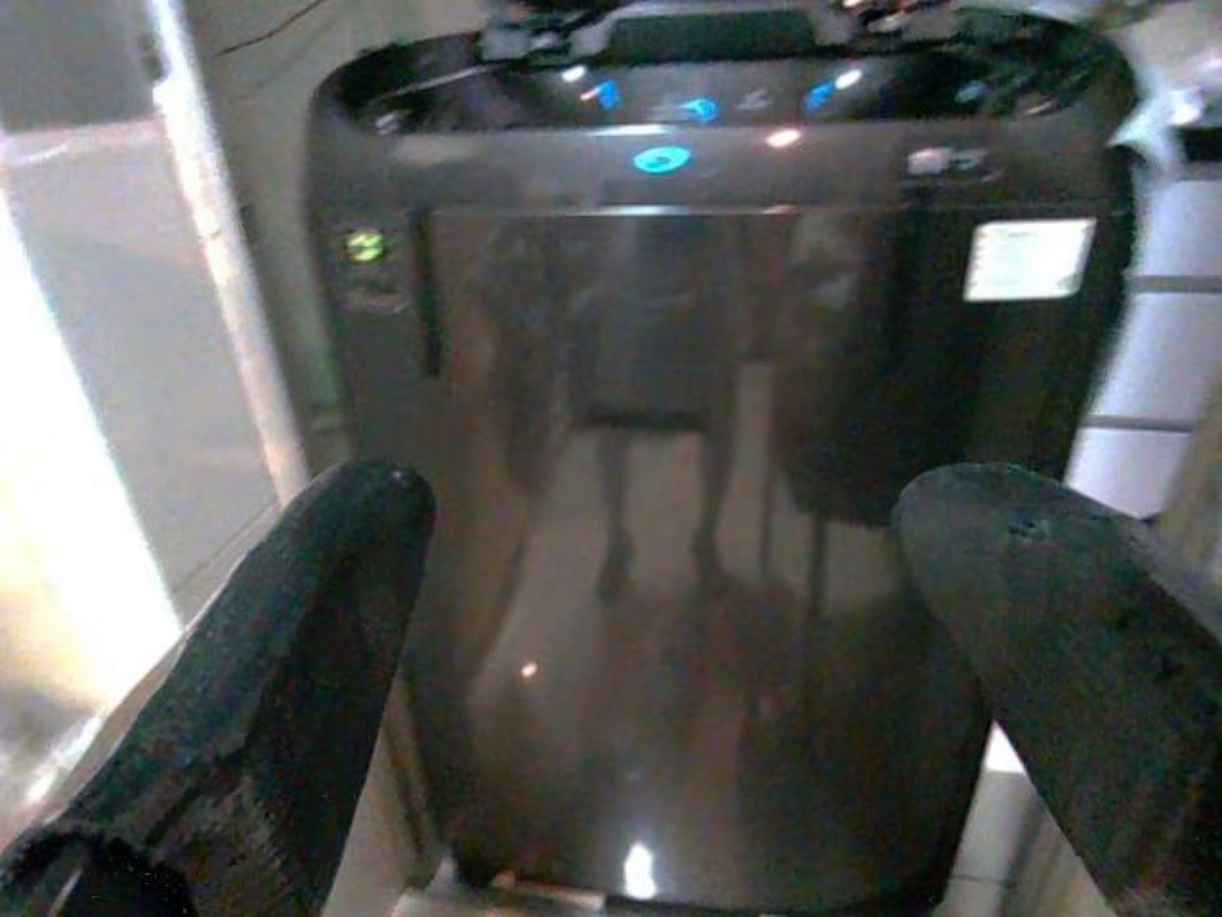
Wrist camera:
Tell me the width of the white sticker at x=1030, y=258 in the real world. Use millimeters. Close to 47 mm.
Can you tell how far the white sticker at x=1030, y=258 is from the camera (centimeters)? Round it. Roughly 45 cm.
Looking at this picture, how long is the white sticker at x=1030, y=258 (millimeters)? Around 66 mm long.
